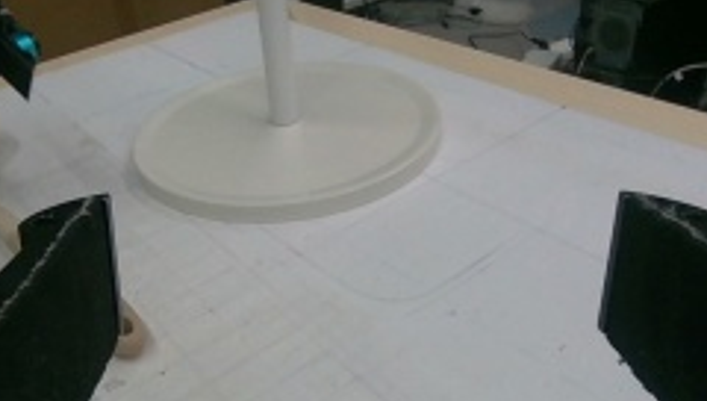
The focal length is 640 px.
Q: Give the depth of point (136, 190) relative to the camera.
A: Around 15.5 inches.
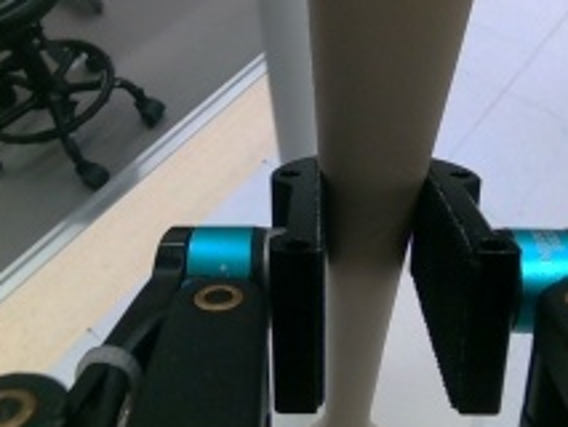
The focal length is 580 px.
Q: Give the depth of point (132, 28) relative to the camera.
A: Around 65.2 inches.
